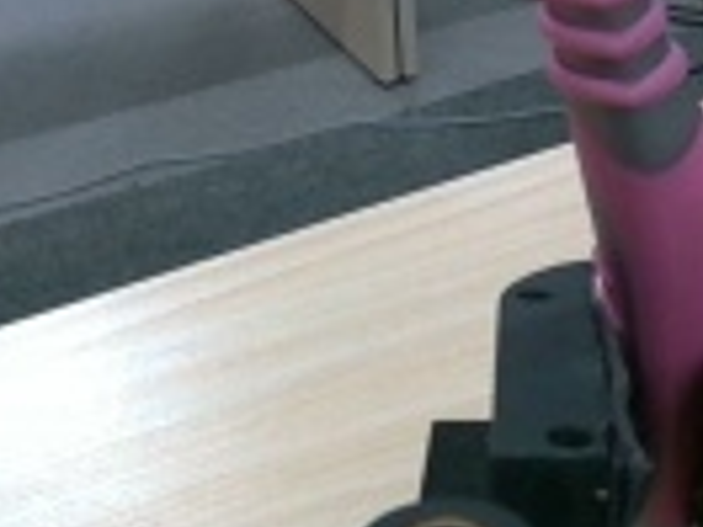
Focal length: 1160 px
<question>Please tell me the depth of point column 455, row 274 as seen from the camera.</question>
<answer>31 cm</answer>
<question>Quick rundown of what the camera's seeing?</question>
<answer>A light wood-look tabletop fills much of the view, with grey flooring and a thin cable beyond its edge. On the right there's a pink and grey ridged object next to a black part with holes in it, probably the gripper. The bottom of a beige panel or furniture piece shows at the top, and the image is fairly blurry.</answer>
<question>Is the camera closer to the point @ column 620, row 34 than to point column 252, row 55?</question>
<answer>yes</answer>
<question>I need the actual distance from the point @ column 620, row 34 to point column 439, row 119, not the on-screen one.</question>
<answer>159 cm</answer>
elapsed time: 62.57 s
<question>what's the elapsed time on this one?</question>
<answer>The elapsed time is 62.57 s.</answer>
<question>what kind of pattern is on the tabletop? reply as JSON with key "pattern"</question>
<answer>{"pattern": "wood grain"}</answer>
